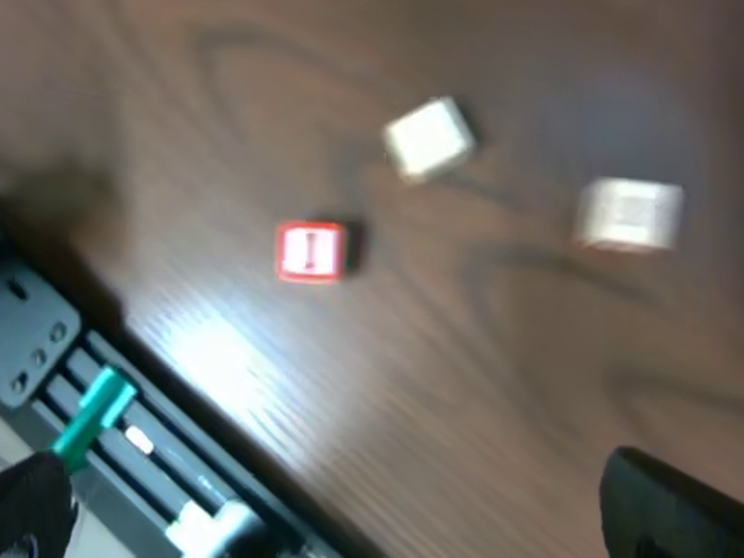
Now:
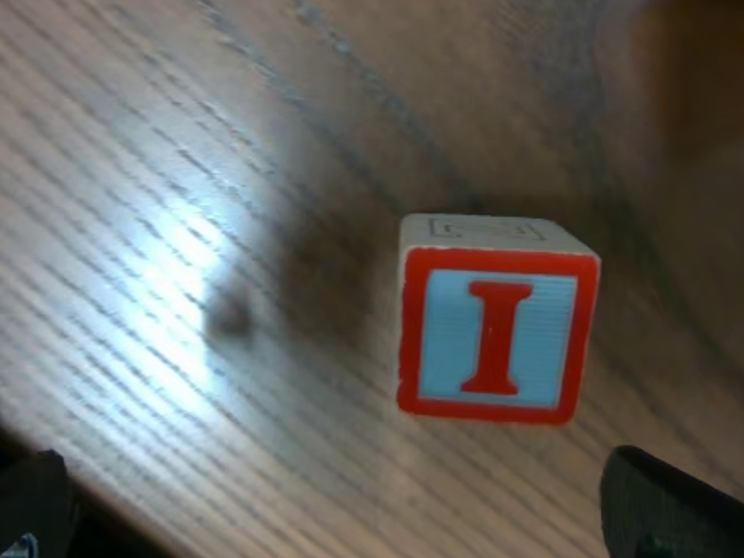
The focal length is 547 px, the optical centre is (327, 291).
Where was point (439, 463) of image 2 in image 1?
[308, 332]
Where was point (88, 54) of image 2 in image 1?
[186, 176]
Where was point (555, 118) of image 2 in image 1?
[342, 196]
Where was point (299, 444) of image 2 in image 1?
[252, 326]
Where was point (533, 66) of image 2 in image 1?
[334, 180]
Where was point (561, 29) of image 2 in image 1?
[342, 169]
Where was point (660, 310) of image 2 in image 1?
[386, 263]
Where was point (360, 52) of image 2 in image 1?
[278, 176]
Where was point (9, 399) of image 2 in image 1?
[130, 310]
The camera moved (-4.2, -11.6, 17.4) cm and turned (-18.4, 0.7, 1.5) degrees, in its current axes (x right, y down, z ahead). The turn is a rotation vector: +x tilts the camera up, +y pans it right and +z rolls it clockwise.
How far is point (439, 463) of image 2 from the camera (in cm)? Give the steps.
Same point in image 1: (308, 332)
Lens distortion: small
Without the rotation = (308, 332) rotated by (18.4, -0.7, -1.5) degrees = (299, 154)
Parallax in y = 154 − 463 = -309 px
Pixels from centre = 154 − 291 = -137 px
Depth = (focal length × move down − pixels from centre × move ahead) ÷ parallax = (547 × (-11.6) − (-137) × 17.4) ÷ (-309) = (-6345.2 − (-2383.8)) ÷ (-309) = -3961.4 ÷ (-309) = 12.8 cm
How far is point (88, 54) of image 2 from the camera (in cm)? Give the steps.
Same point in image 1: (186, 176)
Lens distortion: small
Without the rotation = (186, 176) rotated by (18.4, -0.7, -1.5) degrees = (154, -24)
Parallax in y = -24 − 54 = -78 px
Pixels from centre = -24 − 291 = -315 px
Depth = (focal length × move down − pixels from centre × move ahead) ÷ parallax = (547 × (-11.6) − (-315) × 17.4) ÷ (-78) = (-6345.2 − (-5481)) ÷ (-78) = -864.2 ÷ (-78) = 11.1 cm
